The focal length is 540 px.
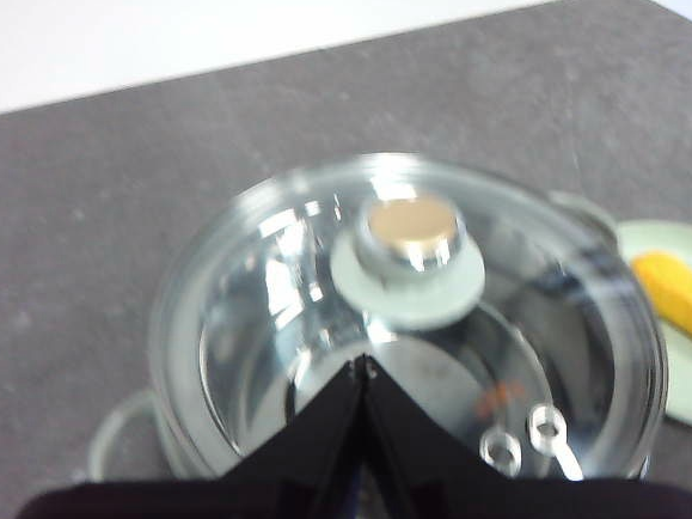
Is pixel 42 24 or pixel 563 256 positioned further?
pixel 42 24

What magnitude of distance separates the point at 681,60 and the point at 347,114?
0.47 metres

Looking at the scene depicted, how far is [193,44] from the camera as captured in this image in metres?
0.68

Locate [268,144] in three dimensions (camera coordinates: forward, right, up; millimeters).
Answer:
(600, -85, 127)

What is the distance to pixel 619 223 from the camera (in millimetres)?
506

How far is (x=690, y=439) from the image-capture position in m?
0.36

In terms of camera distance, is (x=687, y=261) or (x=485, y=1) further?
(x=485, y=1)

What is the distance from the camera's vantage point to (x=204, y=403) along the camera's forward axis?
238 mm

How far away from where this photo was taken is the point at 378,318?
233mm

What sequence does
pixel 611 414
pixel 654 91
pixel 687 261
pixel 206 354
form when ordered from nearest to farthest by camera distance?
pixel 611 414 < pixel 206 354 < pixel 687 261 < pixel 654 91

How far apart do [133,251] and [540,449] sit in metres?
0.39

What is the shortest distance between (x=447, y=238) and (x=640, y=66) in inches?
25.80

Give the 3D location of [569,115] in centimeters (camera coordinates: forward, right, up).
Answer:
(63.5, 26.2, 16.9)

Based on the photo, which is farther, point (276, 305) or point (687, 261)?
point (687, 261)

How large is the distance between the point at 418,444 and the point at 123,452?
328mm

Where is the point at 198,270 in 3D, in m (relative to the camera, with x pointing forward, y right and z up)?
(0.294, -0.079, -0.006)

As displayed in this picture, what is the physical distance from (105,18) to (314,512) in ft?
2.21

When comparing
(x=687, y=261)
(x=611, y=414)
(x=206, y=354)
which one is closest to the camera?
(x=611, y=414)

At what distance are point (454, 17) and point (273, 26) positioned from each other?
0.947ft

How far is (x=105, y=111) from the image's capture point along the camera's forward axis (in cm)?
64.7

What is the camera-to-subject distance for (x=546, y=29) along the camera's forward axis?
79.5cm

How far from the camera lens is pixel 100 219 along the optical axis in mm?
516

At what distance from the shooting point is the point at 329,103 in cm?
65.9
